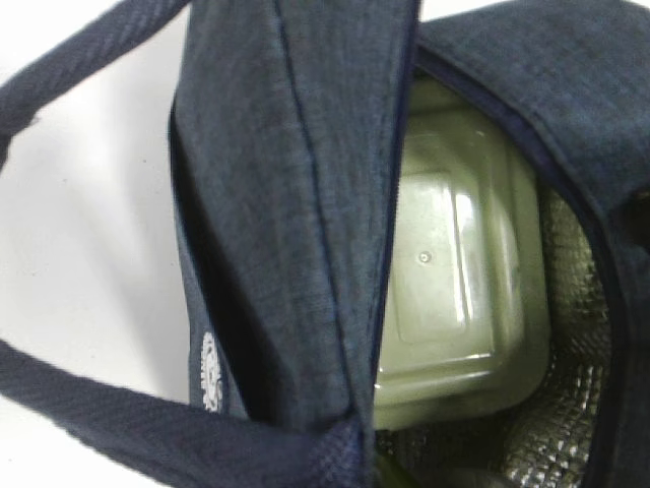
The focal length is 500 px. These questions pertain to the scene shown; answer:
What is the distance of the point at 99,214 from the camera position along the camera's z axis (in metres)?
0.274

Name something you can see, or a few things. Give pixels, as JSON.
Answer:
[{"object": "lunch box", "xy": [457, 295]}]

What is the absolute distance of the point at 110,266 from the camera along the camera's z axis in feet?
0.890

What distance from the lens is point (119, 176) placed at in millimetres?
278

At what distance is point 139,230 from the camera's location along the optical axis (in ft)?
0.909

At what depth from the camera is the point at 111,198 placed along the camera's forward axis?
0.909 ft

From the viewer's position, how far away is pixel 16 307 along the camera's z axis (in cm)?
25.7

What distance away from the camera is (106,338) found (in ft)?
0.869

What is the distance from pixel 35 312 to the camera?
10.19 inches
